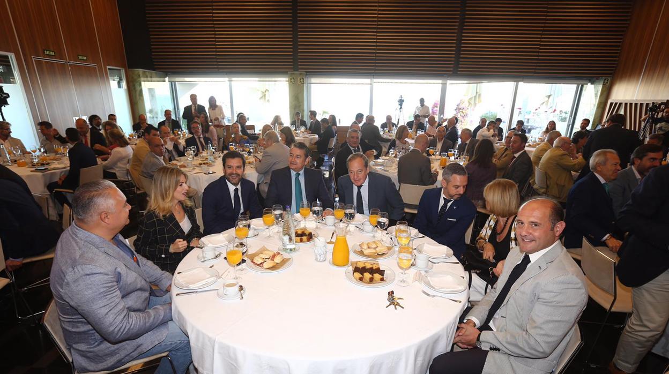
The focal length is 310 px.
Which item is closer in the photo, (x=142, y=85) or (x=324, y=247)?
(x=324, y=247)

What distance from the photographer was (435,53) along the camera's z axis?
1057cm

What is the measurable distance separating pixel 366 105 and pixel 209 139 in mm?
6362

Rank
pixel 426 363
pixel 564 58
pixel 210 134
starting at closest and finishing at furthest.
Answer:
pixel 426 363 → pixel 210 134 → pixel 564 58

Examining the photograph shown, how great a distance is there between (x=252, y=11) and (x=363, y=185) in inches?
386

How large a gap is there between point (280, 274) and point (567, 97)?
12.9m

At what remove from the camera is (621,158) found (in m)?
6.04

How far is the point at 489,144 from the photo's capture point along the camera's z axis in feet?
14.6

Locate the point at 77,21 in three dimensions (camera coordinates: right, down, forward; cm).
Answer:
(-705, -455, 837)

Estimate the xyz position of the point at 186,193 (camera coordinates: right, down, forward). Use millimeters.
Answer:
(-1338, 56, 2754)

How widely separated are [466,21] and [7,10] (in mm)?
12006

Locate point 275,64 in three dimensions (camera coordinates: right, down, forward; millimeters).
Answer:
(-2107, -4396, 10953)

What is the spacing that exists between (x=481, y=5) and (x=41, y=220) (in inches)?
478

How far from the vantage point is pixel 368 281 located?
75.4 inches

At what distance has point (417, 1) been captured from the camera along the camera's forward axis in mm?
10172

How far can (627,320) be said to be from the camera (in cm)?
253

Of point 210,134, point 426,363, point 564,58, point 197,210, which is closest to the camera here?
point 426,363

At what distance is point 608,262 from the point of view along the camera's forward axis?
89.3 inches

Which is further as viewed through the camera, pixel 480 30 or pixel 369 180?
pixel 480 30

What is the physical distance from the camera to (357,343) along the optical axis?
57.6 inches

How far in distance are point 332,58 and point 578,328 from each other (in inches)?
422

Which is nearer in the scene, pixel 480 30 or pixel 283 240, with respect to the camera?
pixel 283 240

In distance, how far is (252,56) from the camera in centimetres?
1093
